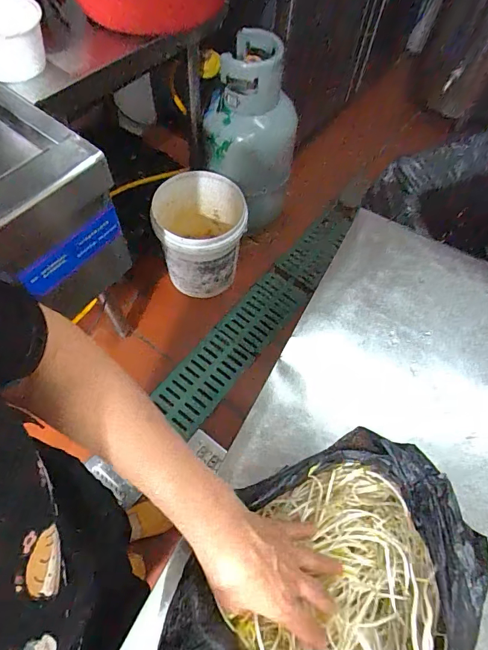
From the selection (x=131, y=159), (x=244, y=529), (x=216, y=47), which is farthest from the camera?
(x=131, y=159)

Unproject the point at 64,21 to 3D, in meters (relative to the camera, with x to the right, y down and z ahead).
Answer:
(-0.465, -0.784, 1.020)

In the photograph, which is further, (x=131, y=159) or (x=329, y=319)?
(x=131, y=159)

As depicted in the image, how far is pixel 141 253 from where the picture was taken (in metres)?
1.447

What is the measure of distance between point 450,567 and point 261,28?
4.047ft

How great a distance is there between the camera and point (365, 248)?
637 mm

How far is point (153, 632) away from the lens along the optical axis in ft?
1.351

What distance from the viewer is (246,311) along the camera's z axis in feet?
4.994

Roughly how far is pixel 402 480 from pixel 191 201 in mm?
1274

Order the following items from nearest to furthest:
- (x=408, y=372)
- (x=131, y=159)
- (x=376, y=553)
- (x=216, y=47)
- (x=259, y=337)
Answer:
(x=376, y=553) → (x=408, y=372) → (x=216, y=47) → (x=259, y=337) → (x=131, y=159)

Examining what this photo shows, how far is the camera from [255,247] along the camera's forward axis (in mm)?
1661

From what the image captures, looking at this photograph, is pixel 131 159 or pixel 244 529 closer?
pixel 244 529

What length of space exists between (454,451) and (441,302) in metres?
0.221

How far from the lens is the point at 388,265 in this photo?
622 millimetres

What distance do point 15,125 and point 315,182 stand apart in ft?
3.384

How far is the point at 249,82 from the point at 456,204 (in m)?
0.679

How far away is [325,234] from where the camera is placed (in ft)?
5.302

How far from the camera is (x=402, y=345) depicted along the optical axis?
0.571 metres

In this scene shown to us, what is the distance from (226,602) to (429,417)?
357 mm

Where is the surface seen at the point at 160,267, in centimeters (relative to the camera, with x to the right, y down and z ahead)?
(-31.4, -21.6, 148.2)

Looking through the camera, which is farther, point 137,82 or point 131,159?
point 131,159

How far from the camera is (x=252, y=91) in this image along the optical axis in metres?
1.181

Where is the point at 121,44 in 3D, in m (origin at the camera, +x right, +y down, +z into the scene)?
(-0.298, -0.683, 0.959)
